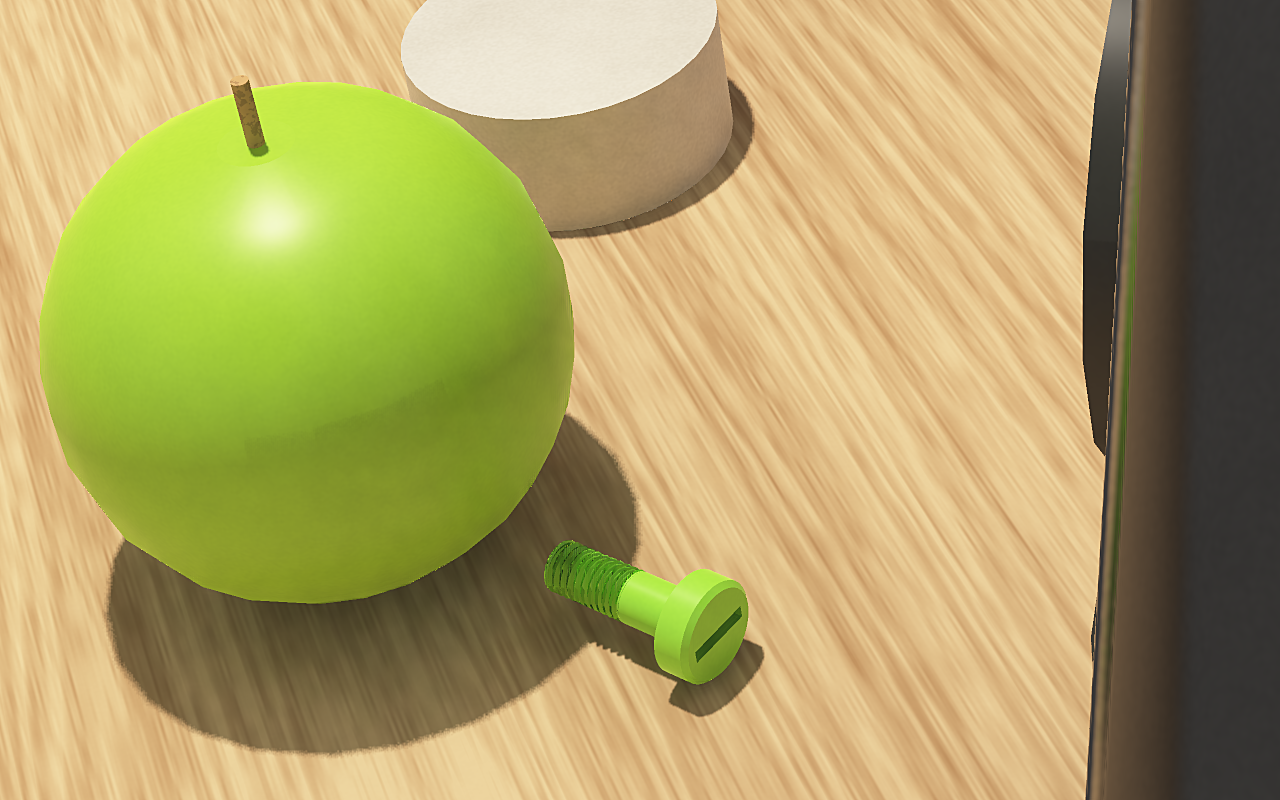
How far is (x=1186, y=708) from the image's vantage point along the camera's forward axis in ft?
0.628

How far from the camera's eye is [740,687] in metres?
0.412

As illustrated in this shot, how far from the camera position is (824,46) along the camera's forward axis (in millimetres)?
531

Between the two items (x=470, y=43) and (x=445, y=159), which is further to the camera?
(x=470, y=43)

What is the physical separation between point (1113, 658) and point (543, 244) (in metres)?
0.226

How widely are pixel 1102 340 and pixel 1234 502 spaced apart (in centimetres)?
11.7

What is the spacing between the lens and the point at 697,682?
1.346 ft

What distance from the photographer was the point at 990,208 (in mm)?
488

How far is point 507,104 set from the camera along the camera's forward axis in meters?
0.489

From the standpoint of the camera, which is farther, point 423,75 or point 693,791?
point 423,75

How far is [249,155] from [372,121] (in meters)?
0.018

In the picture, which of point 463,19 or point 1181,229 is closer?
point 1181,229

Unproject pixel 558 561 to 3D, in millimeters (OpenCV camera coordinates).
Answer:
(-11, 23, 421)

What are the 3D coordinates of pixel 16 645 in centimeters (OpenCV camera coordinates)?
(-9.1, 3.6, 43.9)

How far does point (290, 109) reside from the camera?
0.413m

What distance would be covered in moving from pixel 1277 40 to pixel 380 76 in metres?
0.366

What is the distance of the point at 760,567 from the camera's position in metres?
0.430
